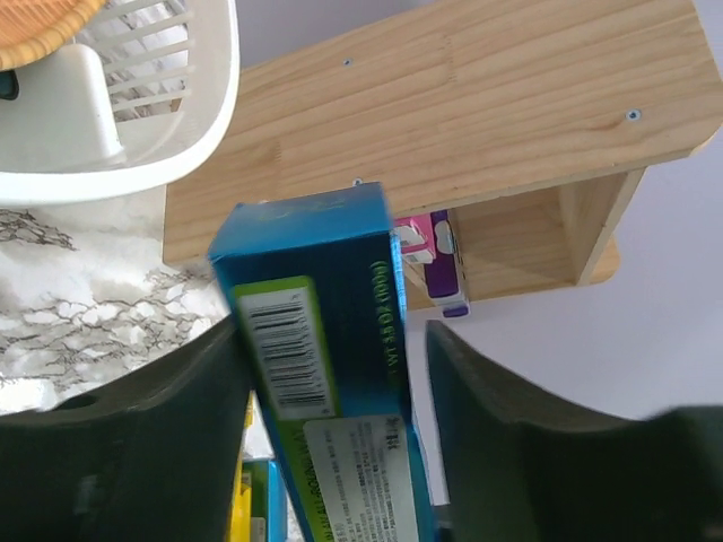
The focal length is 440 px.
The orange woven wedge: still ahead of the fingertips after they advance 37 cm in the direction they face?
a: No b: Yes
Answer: a
